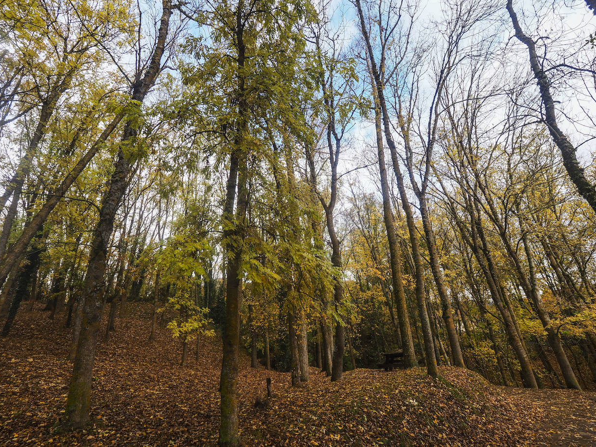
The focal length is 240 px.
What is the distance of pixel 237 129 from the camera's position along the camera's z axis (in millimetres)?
5037

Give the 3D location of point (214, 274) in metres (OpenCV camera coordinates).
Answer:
(-7.18, 4.31, 20.22)

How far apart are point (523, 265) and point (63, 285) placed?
28225 mm

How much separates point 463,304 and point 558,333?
10.0m

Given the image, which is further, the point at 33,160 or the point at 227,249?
the point at 33,160

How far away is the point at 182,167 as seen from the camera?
5.04 metres

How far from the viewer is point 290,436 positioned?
4919 millimetres

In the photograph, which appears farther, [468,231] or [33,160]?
[468,231]

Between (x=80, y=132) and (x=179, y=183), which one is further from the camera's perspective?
(x=80, y=132)

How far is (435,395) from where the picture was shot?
22.1ft

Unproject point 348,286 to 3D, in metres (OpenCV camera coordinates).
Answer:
(3.60, 4.67, 18.35)

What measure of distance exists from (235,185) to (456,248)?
61.4 feet

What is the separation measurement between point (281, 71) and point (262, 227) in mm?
3354

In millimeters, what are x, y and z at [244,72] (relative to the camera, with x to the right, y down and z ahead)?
(-1021, -2818, 4498)

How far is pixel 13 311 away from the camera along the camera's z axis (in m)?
10.3

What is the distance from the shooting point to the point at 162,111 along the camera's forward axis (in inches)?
170

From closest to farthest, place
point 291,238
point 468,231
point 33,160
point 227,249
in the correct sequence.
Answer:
point 227,249 → point 291,238 → point 33,160 → point 468,231

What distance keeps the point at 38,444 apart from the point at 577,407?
1421cm

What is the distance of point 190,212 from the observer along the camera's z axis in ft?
15.8

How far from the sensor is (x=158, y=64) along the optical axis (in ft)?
21.9

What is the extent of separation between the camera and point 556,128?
16.4 ft

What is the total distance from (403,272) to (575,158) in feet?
51.7

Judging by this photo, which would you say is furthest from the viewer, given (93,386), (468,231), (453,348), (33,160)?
(468,231)
